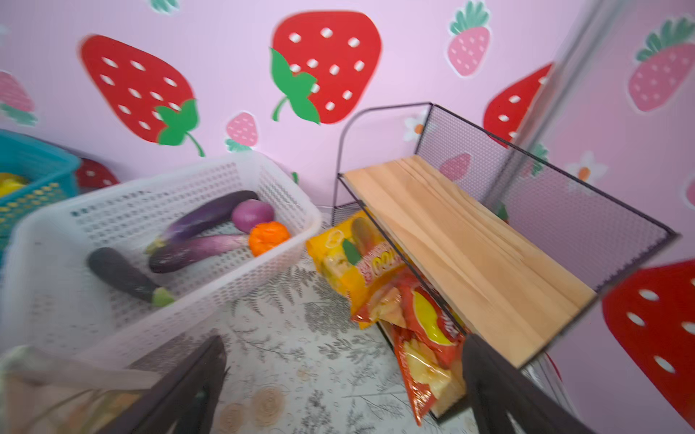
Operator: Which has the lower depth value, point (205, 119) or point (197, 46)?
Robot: point (197, 46)
